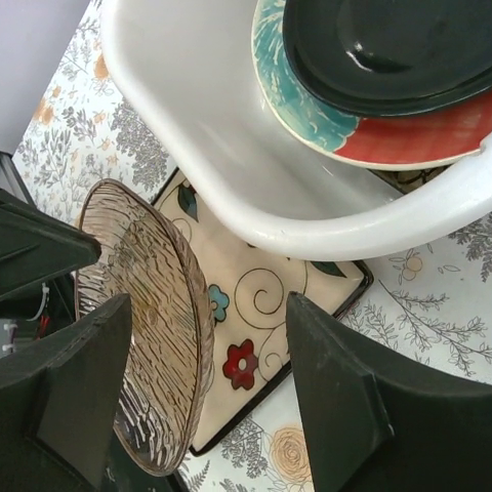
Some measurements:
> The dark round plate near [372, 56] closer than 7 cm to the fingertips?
no
